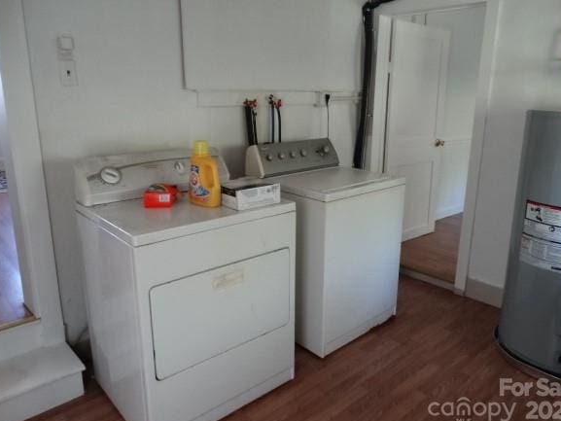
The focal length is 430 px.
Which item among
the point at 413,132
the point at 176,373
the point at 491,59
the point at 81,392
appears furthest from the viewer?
the point at 413,132

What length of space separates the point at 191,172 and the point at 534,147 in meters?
1.59

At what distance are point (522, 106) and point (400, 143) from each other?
1.07m

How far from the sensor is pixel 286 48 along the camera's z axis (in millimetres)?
2693

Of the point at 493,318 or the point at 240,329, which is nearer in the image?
the point at 240,329

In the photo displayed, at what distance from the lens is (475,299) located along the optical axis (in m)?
2.88

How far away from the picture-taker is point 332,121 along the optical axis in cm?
312

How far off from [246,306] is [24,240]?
1.07 meters

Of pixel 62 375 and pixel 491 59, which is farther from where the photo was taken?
pixel 491 59

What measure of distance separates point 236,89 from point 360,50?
119cm

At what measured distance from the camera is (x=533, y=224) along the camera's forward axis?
2027mm

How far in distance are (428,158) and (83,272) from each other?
9.64 feet

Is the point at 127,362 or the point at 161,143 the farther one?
the point at 161,143

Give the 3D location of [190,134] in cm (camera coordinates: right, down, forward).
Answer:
(-50, -42, 238)

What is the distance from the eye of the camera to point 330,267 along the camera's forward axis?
215 cm

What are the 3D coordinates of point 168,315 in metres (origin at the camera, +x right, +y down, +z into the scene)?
(-0.41, 0.38, 1.58)

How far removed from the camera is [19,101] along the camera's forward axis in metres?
1.82

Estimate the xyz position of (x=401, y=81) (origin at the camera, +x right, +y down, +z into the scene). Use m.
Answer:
(0.94, -1.00, 3.30)

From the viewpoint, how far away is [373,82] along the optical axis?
320 centimetres

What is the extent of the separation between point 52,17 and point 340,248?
1.67m

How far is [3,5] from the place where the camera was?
173cm

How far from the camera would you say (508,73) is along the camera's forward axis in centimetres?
250

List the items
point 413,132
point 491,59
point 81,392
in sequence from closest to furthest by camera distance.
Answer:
point 81,392 → point 491,59 → point 413,132
